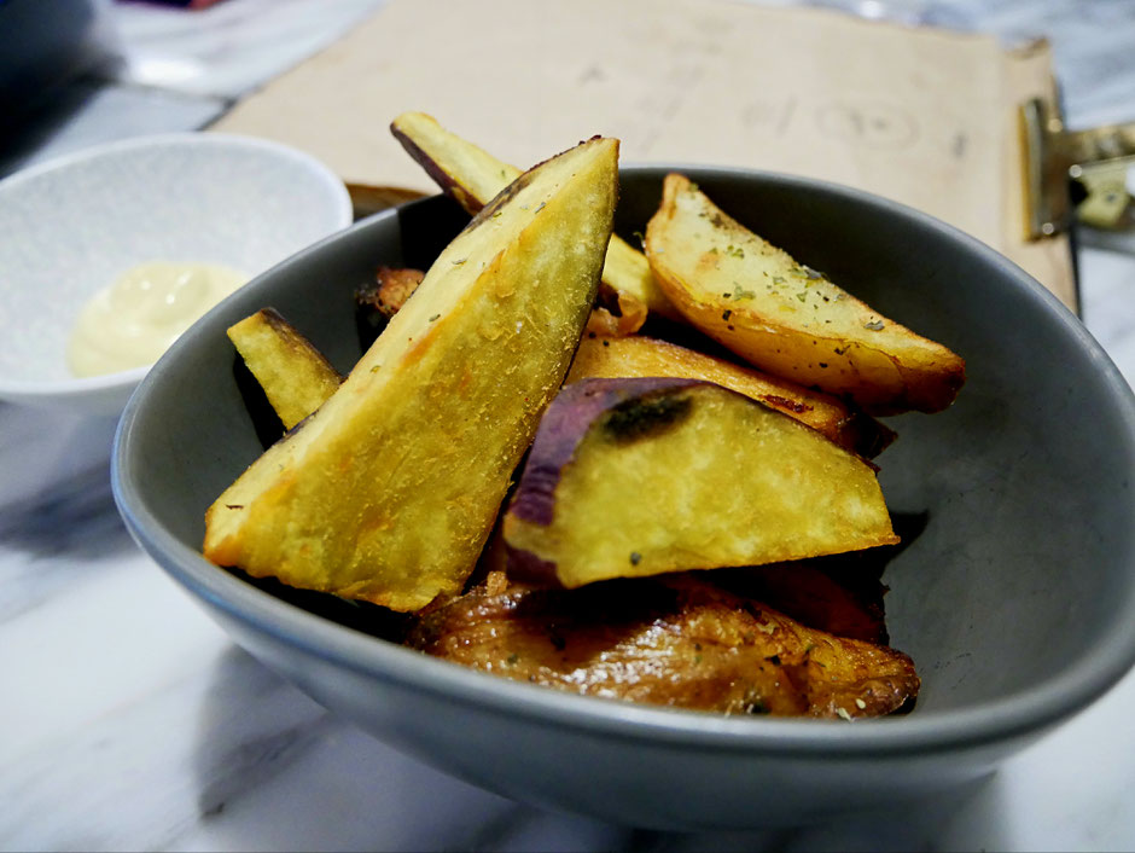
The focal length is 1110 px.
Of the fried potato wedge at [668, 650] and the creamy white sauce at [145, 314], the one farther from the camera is the creamy white sauce.
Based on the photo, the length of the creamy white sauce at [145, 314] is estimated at 4.3 cm.
